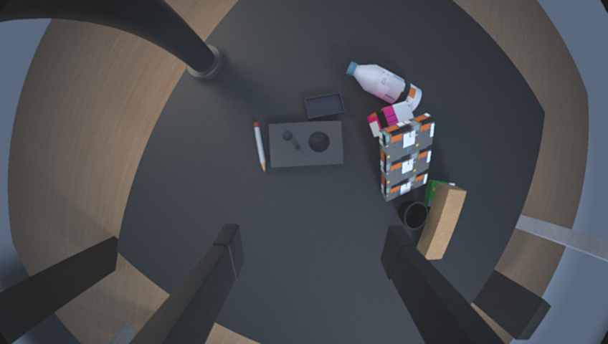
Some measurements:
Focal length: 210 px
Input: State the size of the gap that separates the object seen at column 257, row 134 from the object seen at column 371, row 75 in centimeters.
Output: ~21 centimetres
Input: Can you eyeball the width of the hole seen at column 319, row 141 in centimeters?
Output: ~4 centimetres
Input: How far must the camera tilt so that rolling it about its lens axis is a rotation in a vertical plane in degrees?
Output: ~86 degrees
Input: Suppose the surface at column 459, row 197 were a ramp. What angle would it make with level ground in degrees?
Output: ~10 degrees
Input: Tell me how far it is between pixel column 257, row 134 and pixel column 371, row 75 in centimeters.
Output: ~26 centimetres
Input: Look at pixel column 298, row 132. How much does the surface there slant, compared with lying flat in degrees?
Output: ~0 degrees
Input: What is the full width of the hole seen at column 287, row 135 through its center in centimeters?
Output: ~2 centimetres
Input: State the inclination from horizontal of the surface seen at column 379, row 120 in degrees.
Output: ~90 degrees
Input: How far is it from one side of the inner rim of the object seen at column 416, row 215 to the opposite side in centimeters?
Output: ~6 centimetres
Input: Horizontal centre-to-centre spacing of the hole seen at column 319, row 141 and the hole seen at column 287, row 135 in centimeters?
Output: ~7 centimetres
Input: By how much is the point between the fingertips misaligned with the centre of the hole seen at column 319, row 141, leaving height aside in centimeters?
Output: ~8 centimetres
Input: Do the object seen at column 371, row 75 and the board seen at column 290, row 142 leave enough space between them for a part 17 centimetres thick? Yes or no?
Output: no
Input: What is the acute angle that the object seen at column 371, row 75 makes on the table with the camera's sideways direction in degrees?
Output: ~23 degrees
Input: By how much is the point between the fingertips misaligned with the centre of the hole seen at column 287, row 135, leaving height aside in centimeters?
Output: ~9 centimetres
